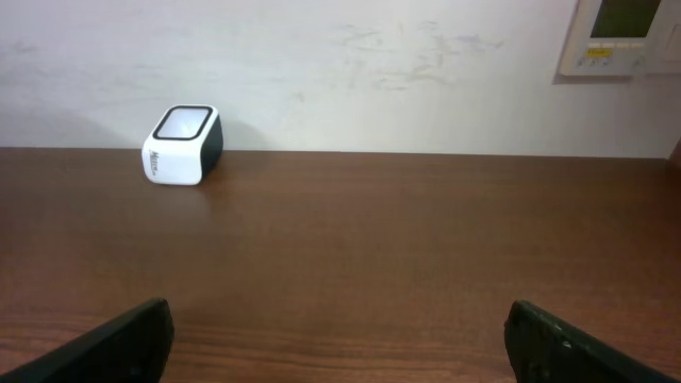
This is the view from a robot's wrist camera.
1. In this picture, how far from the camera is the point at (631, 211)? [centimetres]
46.1
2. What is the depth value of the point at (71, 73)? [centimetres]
58.3
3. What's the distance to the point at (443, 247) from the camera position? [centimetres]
39.3
